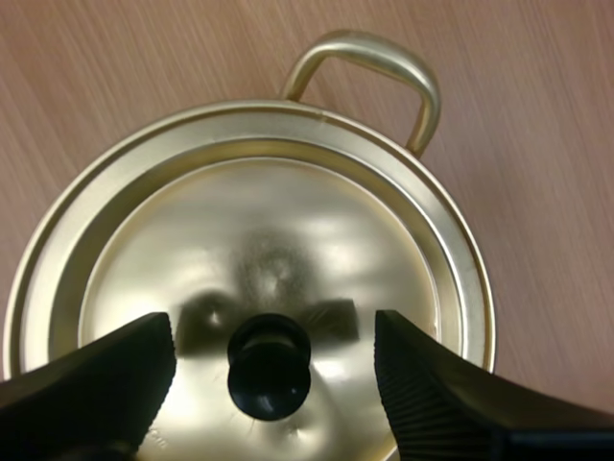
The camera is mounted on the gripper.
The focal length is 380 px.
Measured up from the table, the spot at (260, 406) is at 3.9 in.
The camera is 8.0 in above the table.
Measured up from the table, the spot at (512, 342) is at 0.0 in.
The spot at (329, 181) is 2.6 in above the table.
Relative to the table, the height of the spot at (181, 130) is 2.9 in.
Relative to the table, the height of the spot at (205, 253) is 2.6 in.
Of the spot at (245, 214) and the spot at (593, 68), the spot at (245, 214) is higher.
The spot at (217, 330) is 2.6 in above the table.
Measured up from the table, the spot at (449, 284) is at 2.7 in.
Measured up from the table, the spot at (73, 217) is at 2.9 in.
